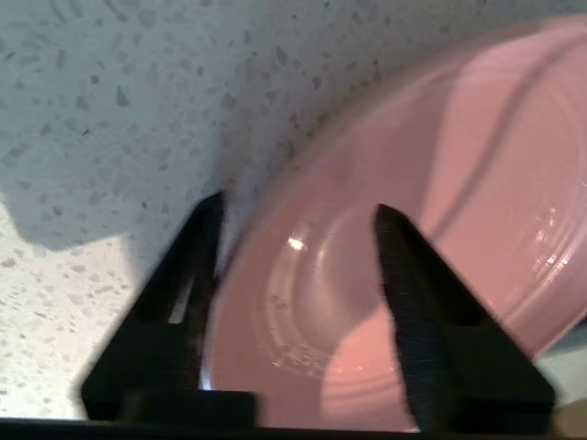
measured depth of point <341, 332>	0.19 m
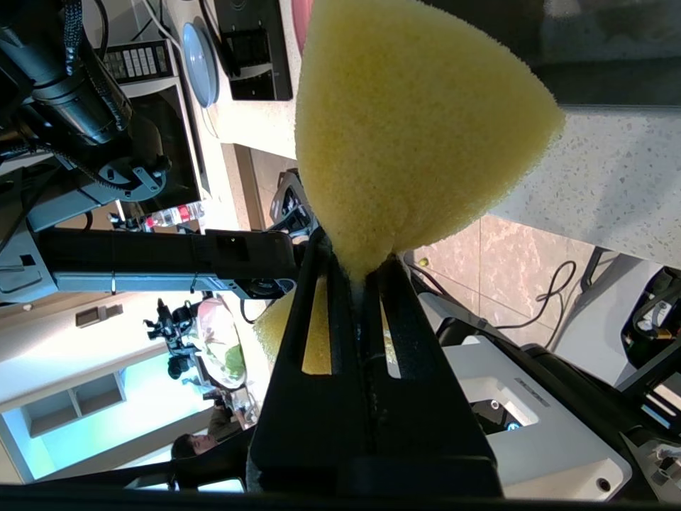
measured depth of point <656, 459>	0.53 m
